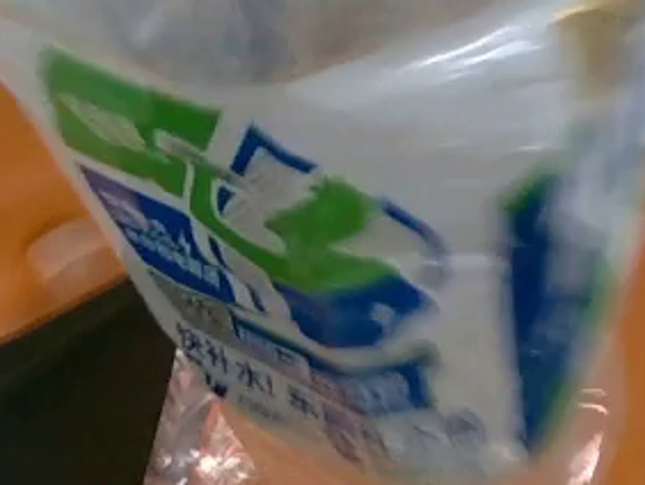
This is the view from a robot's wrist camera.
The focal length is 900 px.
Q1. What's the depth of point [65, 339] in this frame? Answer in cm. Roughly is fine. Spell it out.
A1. twelve centimetres

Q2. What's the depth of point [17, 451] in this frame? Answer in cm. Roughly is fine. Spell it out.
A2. ten centimetres

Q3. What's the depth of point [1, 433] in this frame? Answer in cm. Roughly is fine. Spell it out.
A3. ten centimetres

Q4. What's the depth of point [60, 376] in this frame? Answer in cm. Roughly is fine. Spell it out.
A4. eleven centimetres

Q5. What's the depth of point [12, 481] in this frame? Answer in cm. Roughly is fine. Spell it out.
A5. ten centimetres

